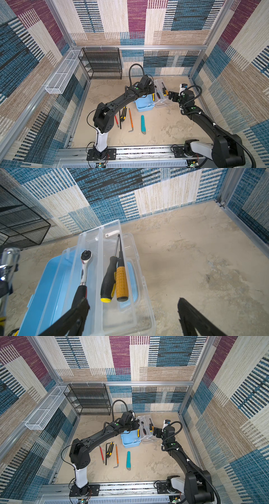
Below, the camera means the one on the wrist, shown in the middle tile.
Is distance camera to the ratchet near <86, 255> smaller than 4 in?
no
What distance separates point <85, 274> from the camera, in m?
0.201 m
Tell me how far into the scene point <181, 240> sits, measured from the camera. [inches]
12.6 in
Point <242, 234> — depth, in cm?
27.8 cm
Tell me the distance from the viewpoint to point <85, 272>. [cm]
20.4 cm
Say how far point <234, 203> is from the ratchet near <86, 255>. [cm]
55.8 cm
